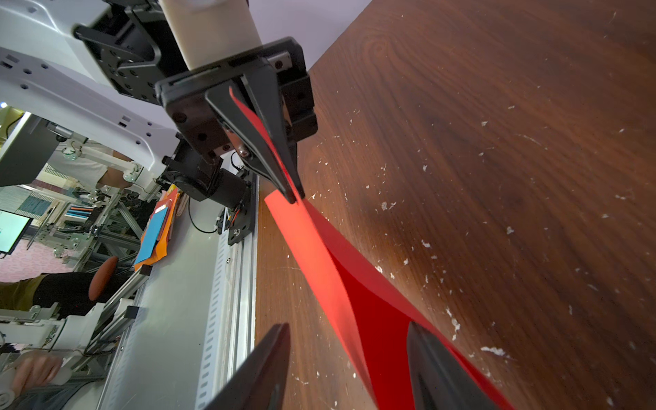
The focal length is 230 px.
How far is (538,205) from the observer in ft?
0.53

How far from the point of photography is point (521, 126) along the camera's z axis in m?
0.19

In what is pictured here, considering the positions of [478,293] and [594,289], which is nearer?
[594,289]

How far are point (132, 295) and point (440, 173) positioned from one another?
0.97 metres

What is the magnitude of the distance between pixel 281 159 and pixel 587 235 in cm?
19.7

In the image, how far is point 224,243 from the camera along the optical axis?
0.48m

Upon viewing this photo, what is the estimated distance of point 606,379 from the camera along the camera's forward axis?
0.11 metres

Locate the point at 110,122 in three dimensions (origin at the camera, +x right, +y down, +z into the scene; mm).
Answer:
(-311, -110, 348)

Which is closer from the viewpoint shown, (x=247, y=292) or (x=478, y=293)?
(x=478, y=293)

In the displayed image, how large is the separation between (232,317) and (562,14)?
51.7 centimetres

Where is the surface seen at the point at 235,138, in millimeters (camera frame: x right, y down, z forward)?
(-65, -44, 168)

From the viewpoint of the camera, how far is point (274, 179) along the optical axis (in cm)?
14.0

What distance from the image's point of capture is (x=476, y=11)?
27.9 centimetres

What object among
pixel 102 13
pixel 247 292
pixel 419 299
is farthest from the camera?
pixel 247 292

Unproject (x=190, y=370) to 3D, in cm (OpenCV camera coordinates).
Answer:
(-22.1, 24.9, 38.3)

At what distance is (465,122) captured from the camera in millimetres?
227

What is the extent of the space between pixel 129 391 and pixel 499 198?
0.75 metres

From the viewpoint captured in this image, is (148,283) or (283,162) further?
(148,283)

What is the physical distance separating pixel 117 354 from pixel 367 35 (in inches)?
37.94

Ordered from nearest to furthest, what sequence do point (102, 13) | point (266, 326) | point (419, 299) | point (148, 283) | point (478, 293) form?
point (478, 293) < point (419, 299) < point (102, 13) < point (266, 326) < point (148, 283)

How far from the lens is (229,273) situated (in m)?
0.42

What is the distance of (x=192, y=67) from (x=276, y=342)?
0.17 metres

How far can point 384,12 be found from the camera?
42.9 cm
